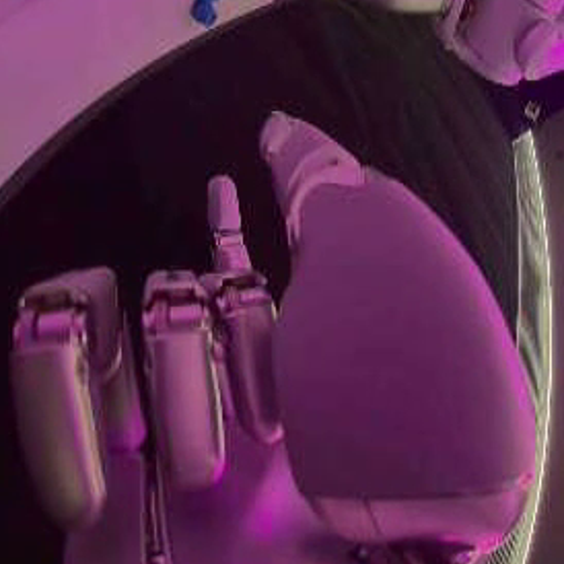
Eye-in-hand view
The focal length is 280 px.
viewer distance to pixel (369, 60) (metres): 0.97
pixel (60, 79) depth estimate (metres): 0.14
depth to pixel (451, 143) (metres): 1.21
Euclidean pixel (404, 25)–pixel (369, 58) (metres): 0.65
pixel (404, 25) compared to pixel (369, 58), nearer: pixel (369, 58)
proximity winner pixel (149, 1) vs pixel (155, 31): pixel (149, 1)
